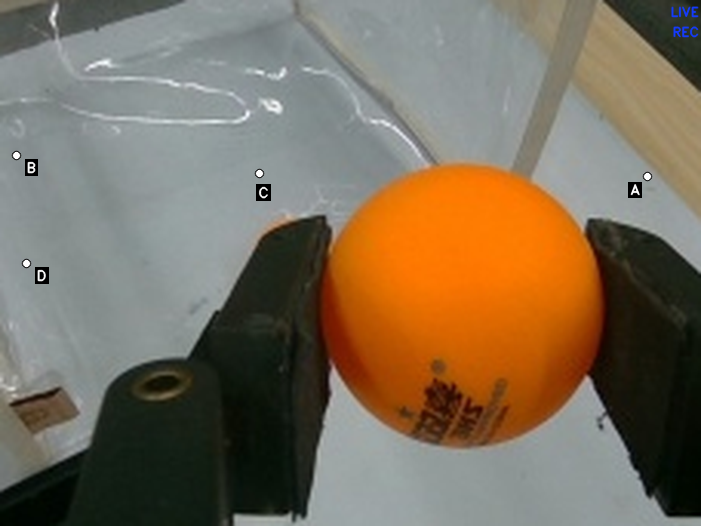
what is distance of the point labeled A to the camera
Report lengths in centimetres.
37.8 centimetres.
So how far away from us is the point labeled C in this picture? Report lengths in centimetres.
36.8 centimetres.
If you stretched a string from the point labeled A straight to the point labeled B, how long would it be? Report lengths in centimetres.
35.2 centimetres.
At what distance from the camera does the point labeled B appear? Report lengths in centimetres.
36.8 centimetres.
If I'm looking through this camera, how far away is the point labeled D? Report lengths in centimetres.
33.8 centimetres.
